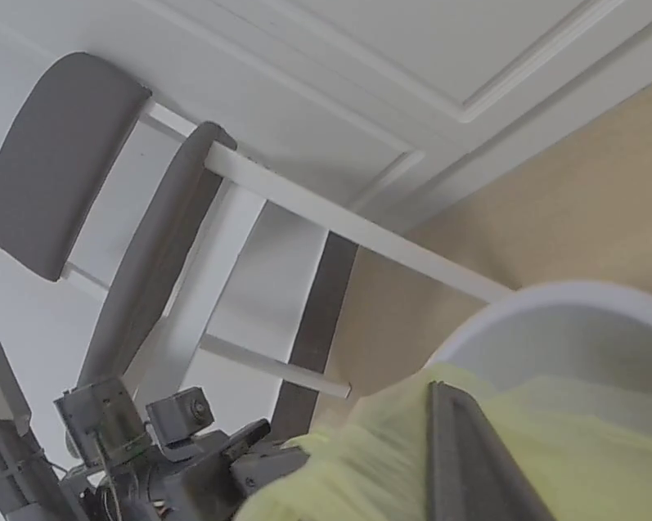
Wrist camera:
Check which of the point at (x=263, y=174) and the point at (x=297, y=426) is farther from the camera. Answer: the point at (x=297, y=426)
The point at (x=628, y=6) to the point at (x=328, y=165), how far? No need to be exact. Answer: 56 centimeters
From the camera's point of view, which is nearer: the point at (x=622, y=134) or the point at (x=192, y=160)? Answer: the point at (x=192, y=160)
